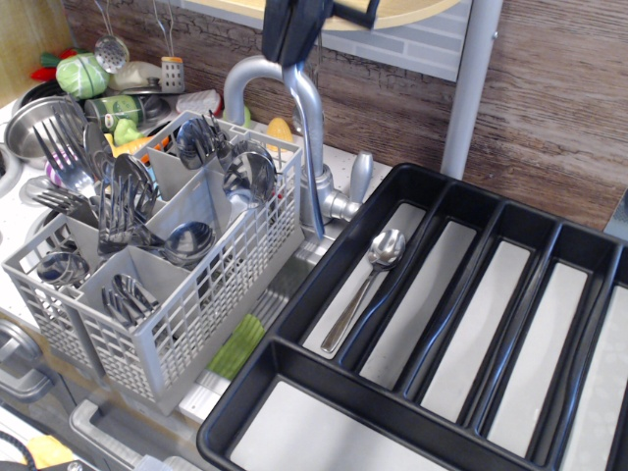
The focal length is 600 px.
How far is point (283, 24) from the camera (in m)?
0.384
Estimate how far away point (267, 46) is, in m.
0.379
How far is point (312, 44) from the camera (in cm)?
39.4
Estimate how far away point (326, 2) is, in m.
0.364
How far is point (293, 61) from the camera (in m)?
0.379
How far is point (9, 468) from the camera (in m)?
0.261
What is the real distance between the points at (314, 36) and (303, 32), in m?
0.024
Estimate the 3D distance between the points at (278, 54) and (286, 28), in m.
0.017
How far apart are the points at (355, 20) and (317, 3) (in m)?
0.026
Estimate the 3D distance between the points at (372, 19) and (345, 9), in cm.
1.8
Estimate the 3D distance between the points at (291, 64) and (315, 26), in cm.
2.8
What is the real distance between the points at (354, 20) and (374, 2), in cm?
1.5
